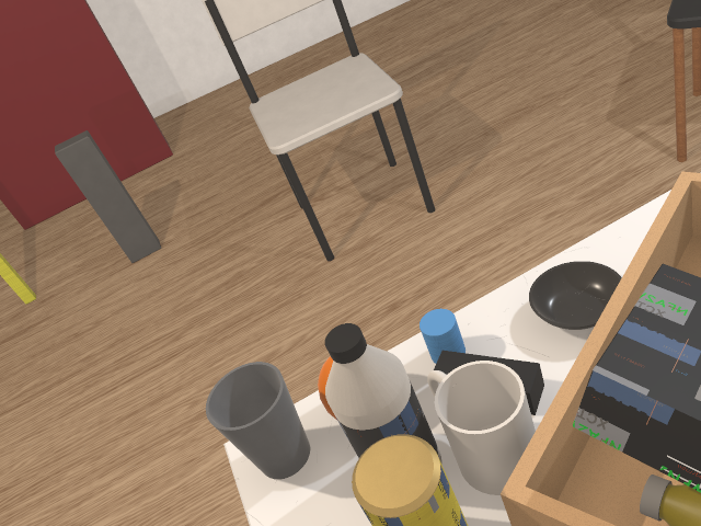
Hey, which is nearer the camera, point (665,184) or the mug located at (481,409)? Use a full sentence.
Measured from the camera, the closer of point (665,184) and the mug located at (481,409) is the mug located at (481,409).
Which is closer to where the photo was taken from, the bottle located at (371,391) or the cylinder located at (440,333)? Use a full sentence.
Comparing the bottle located at (371,391) and the cylinder located at (440,333), the smaller distance from the camera belongs to the bottle.
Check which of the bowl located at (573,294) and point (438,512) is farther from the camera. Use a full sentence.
Between the bowl located at (573,294) and point (438,512), the greater distance from the camera belongs to the bowl located at (573,294).
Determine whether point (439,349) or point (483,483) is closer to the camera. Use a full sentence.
The nearer to the camera, of point (439,349) and point (483,483), is point (483,483).
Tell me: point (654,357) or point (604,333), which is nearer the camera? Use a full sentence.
Checking point (654,357) against point (604,333), the one with less depth is point (654,357).
